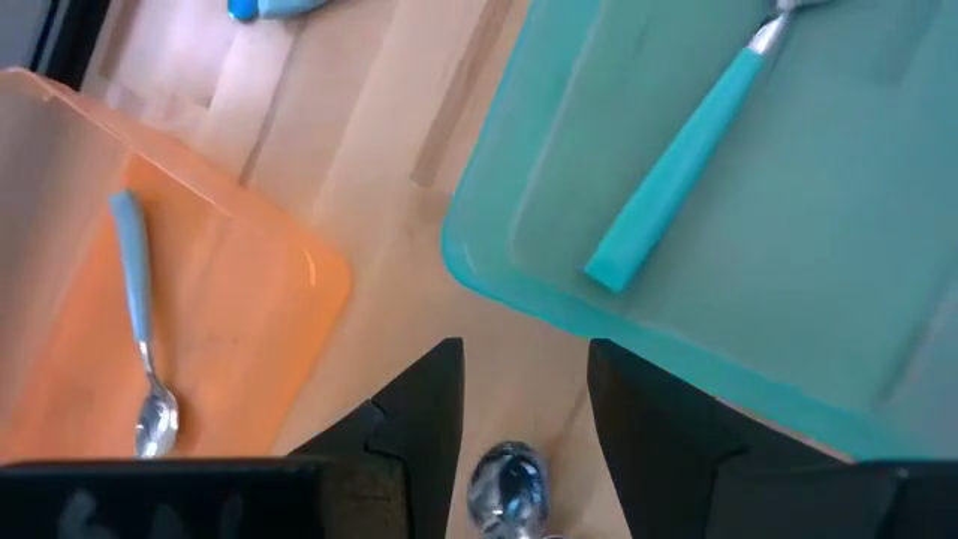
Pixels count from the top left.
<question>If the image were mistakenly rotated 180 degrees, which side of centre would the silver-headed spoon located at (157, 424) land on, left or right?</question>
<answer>Right</answer>
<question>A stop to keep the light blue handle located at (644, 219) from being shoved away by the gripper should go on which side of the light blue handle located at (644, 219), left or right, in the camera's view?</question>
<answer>Right</answer>
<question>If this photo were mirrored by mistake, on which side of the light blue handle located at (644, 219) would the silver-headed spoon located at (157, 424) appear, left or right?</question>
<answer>Right</answer>
